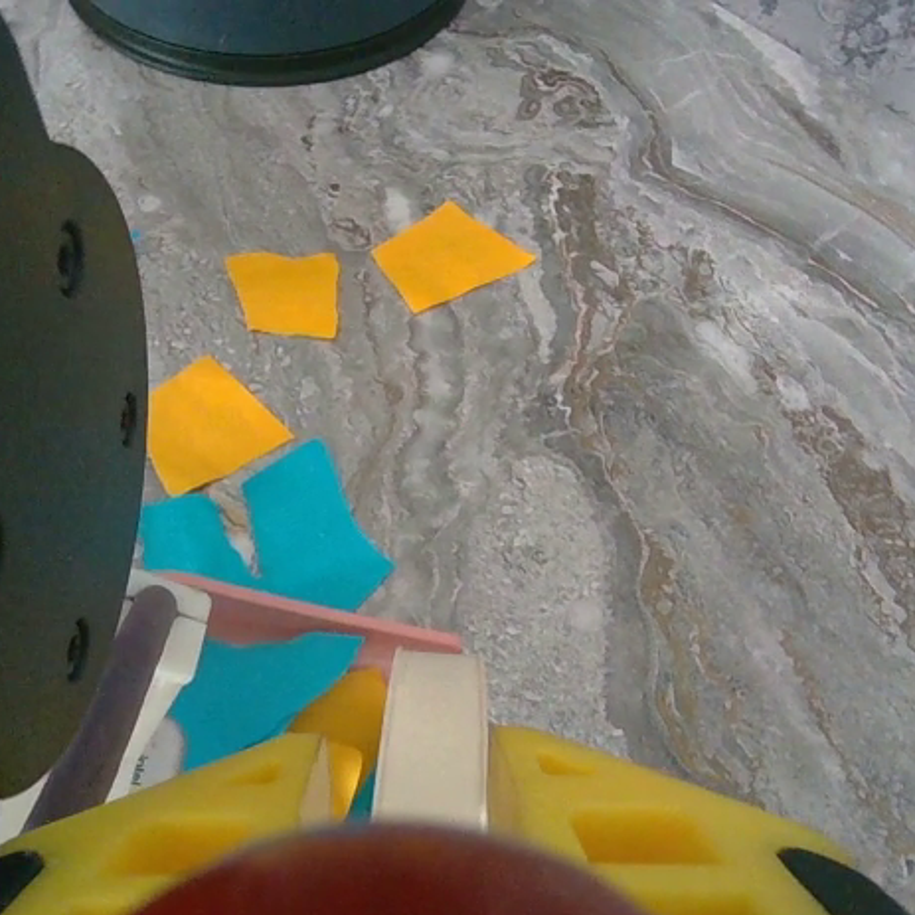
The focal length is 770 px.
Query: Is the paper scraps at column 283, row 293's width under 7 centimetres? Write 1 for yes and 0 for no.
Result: 1
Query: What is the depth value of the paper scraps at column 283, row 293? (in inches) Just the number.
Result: 13.0
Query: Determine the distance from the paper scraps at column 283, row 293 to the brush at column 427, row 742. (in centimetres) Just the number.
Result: 27.2
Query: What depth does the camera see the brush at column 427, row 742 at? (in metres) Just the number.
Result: 0.086
